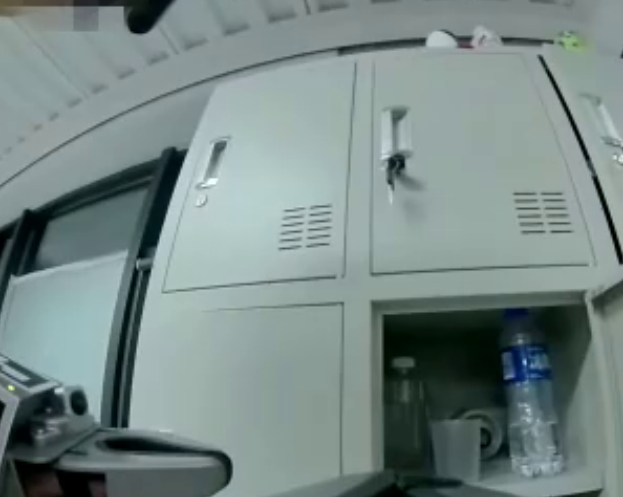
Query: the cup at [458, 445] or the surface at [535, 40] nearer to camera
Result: I'd say the cup at [458, 445].
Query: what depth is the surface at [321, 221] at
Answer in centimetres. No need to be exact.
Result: Roughly 40 cm from the viewpoint.
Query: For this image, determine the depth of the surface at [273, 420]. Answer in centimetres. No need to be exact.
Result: Approximately 31 cm.
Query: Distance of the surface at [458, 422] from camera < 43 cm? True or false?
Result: true
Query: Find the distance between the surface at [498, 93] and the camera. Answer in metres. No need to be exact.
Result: About 0.42 m.
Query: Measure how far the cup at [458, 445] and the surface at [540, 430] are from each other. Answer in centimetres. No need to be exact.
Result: They're about 11 cm apart.
